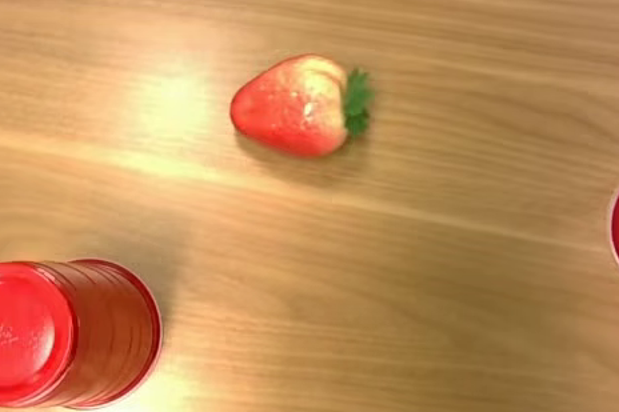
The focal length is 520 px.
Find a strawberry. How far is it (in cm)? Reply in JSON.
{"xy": [304, 104], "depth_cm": 29.8}
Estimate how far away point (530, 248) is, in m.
0.34
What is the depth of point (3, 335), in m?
0.22
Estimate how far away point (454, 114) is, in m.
0.35
